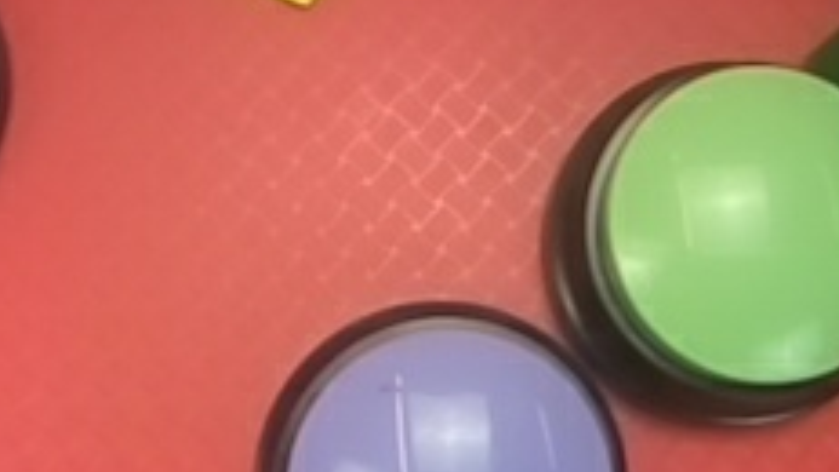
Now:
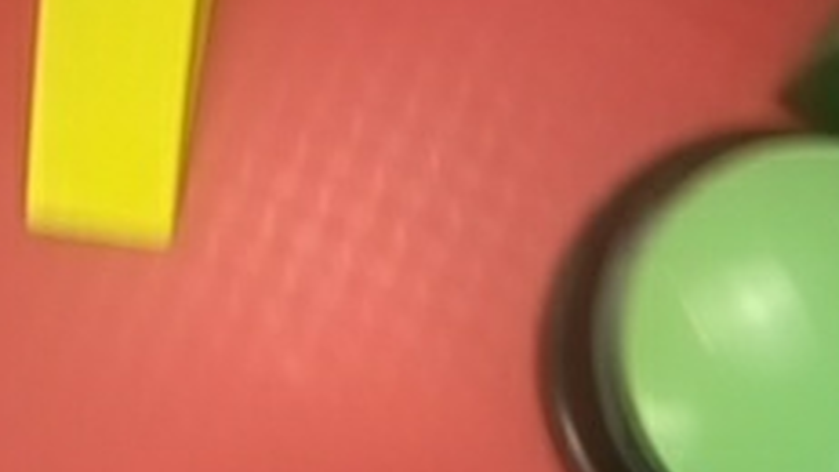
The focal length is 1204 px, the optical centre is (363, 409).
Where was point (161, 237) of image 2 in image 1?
[303, 0]
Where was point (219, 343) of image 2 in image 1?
[315, 96]
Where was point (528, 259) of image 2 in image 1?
[570, 116]
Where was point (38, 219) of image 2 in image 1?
out of view
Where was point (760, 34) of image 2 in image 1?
[808, 12]
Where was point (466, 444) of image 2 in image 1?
[474, 236]
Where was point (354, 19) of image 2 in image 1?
out of view
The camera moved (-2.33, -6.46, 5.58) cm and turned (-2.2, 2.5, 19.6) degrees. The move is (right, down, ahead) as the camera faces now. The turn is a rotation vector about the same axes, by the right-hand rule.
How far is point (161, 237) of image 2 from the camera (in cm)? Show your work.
In image 1: (303, 0)
Lens distortion: small
Without the rotation = (303, 0) rotated by (2.2, -2.5, -19.6) degrees = (106, 0)
Disparity in y = 0 - 237 = -237 px
Pixels from centre = 0 - 409 = -409 px
Depth = (focal length × move down - pixels from centre × move ahead) / disparity = (1204 × (-6.46) - (-409) × 5.58) / (-237) = (-7777.84 - (-2282.22)) / (-237) = -5495.62 / (-237) = 23.2 cm
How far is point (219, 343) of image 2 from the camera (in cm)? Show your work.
In image 1: (315, 96)
Lens distortion: small
Without the rotation = (315, 96) rotated by (2.2, -2.5, -19.6) degrees = (151, 89)
Disparity in y = 89 - 343 = -254 px
Pixels from centre = 89 - 409 = -320 px
Depth = (focal length × move down - pixels from centre × move ahead) / disparity = (1204 × (-6.46) - (-320) × 5.58) / (-254) = (-7777.84 - (-1785.6)) / (-254) = -5992.24 / (-254) = 23.6 cm
